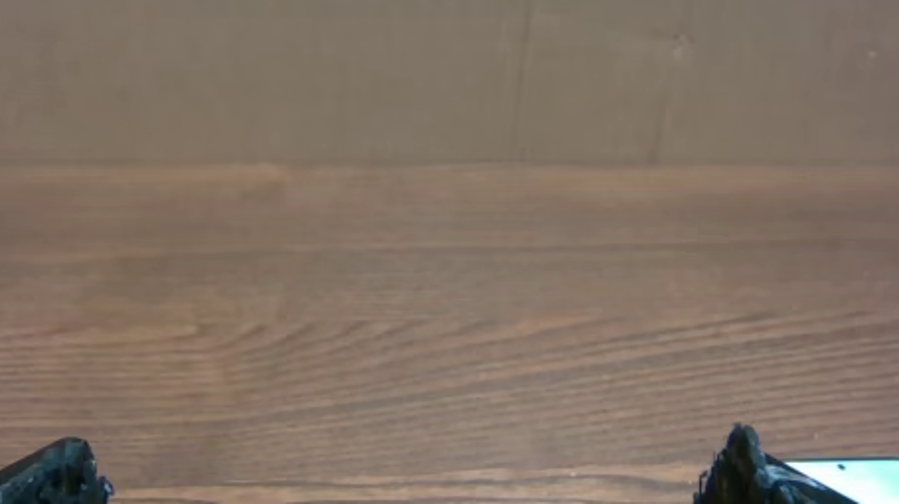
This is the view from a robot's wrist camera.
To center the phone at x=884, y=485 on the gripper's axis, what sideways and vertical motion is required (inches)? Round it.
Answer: right: 9 in / down: 6 in
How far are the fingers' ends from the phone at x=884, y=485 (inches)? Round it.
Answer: roughly 12 in
